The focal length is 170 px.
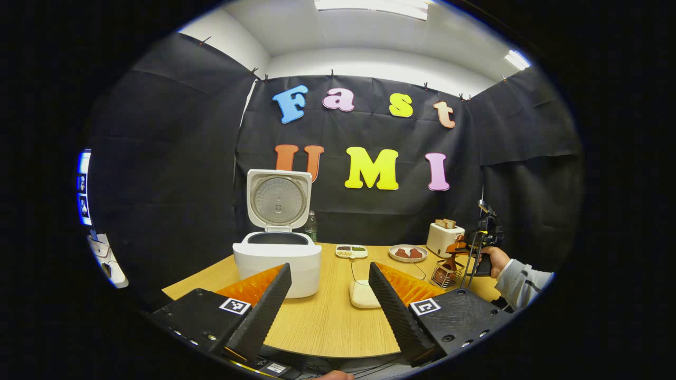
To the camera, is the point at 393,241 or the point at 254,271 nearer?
the point at 254,271

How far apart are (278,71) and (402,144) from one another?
130.1 cm

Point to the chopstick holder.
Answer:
(445,274)

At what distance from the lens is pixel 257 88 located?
101.4 centimetres

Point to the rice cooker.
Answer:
(277, 258)

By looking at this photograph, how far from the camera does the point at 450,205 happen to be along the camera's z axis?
93.7 centimetres

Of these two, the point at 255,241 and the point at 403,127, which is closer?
the point at 255,241

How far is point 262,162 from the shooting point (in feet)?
3.342

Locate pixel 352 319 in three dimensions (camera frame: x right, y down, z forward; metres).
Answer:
(0.033, 0.344, 0.295)

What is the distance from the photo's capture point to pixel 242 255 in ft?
1.011

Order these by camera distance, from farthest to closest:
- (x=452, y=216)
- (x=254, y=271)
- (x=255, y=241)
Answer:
1. (x=452, y=216)
2. (x=255, y=241)
3. (x=254, y=271)

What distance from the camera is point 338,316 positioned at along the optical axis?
30.4 cm

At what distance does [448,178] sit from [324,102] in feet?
3.446

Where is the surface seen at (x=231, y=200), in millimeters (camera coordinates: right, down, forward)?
(-706, 54, 945)

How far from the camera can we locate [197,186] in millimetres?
705

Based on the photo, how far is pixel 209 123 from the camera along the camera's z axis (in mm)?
719

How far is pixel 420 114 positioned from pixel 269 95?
116.9 centimetres

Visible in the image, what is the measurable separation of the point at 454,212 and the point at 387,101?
1002 mm

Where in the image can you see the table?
[322, 322]

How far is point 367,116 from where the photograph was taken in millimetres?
1033
